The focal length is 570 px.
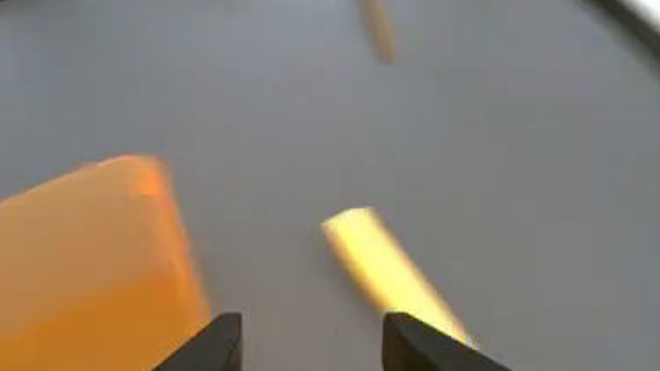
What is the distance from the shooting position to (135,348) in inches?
9.59

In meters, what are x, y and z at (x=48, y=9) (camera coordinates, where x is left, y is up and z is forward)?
(0.222, 0.139, 0.440)

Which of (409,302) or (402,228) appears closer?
(409,302)

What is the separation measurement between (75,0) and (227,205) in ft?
0.854

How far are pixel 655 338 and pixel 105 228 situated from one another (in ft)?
0.740

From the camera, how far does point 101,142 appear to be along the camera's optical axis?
336 millimetres

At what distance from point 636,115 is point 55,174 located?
0.314 meters

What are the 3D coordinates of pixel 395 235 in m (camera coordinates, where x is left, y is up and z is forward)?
(-0.030, -0.024, 0.273)

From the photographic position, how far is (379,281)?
0.246 meters

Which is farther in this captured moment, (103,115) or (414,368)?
(103,115)

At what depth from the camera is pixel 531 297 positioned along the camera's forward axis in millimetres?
247

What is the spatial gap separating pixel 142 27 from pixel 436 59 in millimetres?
207

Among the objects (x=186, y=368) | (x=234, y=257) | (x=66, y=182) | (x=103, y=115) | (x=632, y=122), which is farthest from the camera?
(x=103, y=115)

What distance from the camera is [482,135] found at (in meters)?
0.309

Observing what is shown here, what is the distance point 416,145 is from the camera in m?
0.308

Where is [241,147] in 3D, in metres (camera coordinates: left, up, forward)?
(0.050, 0.021, 0.321)

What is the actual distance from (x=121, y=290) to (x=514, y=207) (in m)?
0.189

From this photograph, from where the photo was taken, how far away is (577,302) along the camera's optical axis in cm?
24.4

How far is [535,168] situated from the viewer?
11.48 inches

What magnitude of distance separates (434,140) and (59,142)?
0.222m

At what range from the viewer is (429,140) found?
0.310m

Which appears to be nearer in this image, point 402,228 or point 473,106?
point 402,228

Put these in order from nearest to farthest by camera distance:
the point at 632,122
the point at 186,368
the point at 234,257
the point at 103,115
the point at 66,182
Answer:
1. the point at 186,368
2. the point at 66,182
3. the point at 234,257
4. the point at 632,122
5. the point at 103,115
